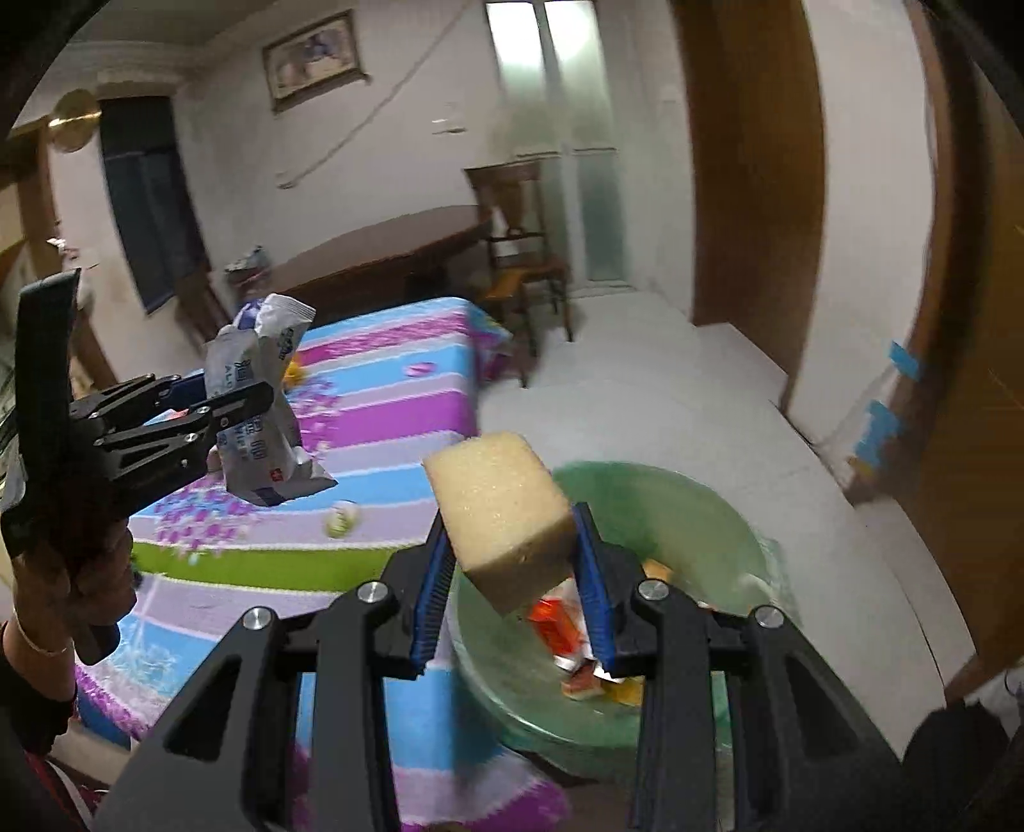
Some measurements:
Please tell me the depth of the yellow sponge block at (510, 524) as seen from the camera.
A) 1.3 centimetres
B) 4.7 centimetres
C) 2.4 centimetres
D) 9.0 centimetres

D

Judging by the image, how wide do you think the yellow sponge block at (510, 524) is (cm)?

2.9 centimetres.

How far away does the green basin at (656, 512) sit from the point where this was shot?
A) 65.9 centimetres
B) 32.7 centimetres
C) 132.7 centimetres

B

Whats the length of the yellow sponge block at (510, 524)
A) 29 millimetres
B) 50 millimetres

B

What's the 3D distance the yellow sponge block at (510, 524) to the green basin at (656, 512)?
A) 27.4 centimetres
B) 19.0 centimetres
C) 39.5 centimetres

A

